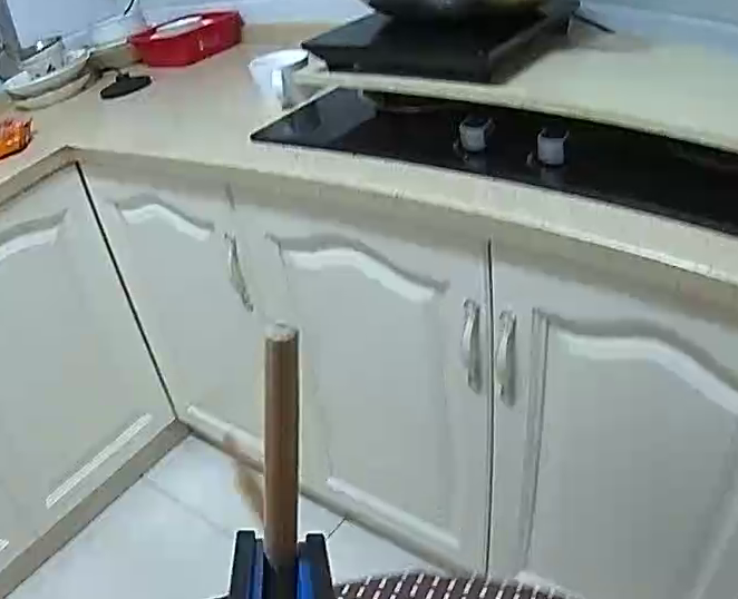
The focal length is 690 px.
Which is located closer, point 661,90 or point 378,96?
point 661,90

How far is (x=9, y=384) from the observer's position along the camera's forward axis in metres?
1.115

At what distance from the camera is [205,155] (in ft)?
3.031

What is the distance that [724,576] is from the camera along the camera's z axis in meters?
0.734

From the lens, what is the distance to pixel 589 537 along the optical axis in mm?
866

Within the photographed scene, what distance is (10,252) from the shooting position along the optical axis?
106.4 cm

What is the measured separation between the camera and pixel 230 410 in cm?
131.8

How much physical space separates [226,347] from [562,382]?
0.633m

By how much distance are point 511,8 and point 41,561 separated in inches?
52.79

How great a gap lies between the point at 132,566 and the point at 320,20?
1.202 m

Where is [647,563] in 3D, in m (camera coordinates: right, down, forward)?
(0.381, 0.336, 0.817)

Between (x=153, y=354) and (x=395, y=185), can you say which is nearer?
(x=395, y=185)

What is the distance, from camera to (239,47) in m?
1.447

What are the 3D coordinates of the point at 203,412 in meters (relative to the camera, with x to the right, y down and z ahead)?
(-0.346, 0.236, 1.403)

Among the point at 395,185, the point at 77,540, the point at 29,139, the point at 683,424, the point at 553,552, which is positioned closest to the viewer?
the point at 683,424

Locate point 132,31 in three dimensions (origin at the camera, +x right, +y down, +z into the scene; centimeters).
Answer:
(-55.2, -67.0, 152.3)

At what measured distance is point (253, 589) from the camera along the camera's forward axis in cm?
9.9

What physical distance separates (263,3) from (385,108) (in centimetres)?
67.3

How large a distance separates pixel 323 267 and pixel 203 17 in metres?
0.893

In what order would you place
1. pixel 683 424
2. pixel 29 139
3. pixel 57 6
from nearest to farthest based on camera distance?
pixel 683 424
pixel 29 139
pixel 57 6

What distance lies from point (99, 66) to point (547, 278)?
1.237 metres

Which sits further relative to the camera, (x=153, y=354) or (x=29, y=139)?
(x=153, y=354)

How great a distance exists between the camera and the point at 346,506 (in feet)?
4.129
